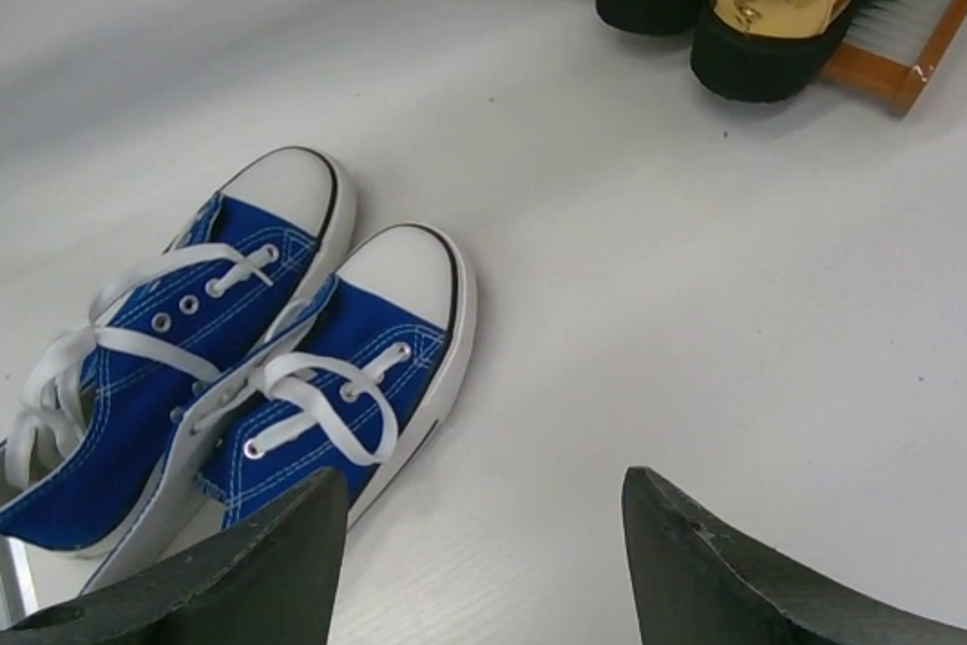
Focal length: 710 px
### Check the distance from my fingertips to the blue sneaker near 73,477. Roughly is fine.
25 centimeters

